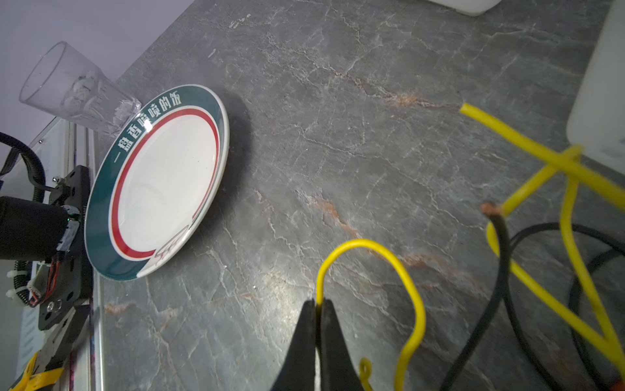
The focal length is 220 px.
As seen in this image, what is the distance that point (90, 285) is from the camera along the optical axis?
24.3 centimetres

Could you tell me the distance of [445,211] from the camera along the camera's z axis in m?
0.137

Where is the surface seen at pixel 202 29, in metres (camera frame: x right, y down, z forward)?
(-0.174, -0.227, 0.336)

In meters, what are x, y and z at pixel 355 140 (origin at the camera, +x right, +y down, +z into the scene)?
(0.032, -0.035, 0.176)

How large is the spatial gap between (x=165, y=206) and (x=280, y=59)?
7.56 inches

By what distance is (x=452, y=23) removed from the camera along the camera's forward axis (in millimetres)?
176

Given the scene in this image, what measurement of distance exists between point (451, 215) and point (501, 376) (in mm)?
76

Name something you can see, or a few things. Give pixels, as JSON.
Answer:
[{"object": "yellow cable", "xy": [396, 264]}]

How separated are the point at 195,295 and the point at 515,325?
0.715 ft

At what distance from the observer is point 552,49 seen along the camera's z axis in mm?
143

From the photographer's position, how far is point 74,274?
24.5 cm

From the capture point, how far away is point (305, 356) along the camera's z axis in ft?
0.213

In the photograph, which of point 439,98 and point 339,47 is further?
point 339,47

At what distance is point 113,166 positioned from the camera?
0.270 metres

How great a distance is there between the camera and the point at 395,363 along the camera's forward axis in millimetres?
123

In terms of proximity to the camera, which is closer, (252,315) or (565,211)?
(565,211)

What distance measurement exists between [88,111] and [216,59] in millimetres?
172

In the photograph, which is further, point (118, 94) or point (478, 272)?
point (118, 94)
